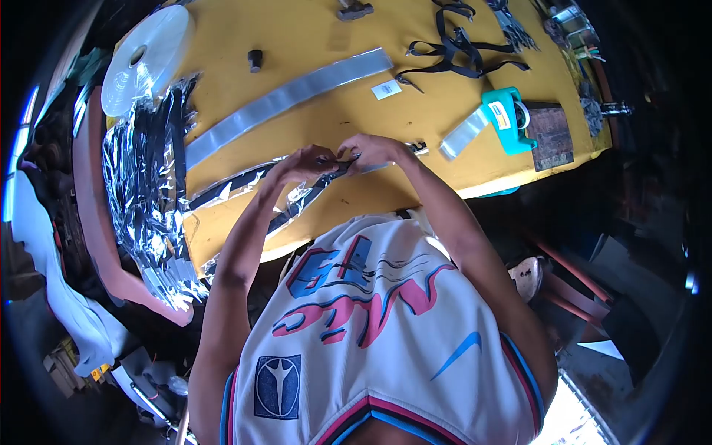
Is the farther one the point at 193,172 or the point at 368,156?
the point at 193,172

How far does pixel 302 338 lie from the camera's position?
207mm

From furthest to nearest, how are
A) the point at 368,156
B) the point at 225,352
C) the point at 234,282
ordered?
the point at 368,156
the point at 234,282
the point at 225,352

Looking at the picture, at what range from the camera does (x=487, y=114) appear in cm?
51.8

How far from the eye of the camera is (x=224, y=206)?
53.2 cm

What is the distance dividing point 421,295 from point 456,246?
0.173 meters

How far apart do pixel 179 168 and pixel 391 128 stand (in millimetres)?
583

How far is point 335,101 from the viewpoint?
0.503 meters

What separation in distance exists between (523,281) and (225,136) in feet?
5.038

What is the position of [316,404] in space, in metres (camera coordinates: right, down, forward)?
(-0.030, 0.139, 0.148)

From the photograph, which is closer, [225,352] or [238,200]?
[225,352]

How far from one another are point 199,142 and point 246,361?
0.572 meters

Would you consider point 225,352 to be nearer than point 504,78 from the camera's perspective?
Yes

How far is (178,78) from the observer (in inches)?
16.43

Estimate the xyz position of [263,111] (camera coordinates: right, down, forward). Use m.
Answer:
(-0.228, -0.316, 0.490)

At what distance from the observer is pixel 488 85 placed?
19.72 inches

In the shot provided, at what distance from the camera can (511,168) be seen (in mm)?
571

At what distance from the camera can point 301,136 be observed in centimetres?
52.2

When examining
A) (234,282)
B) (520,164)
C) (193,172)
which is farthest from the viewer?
(520,164)

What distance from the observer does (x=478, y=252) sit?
1.003 feet

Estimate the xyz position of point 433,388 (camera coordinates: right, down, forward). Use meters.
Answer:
(0.066, 0.123, 0.144)

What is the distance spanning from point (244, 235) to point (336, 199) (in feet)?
0.856

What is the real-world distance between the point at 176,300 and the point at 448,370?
795mm
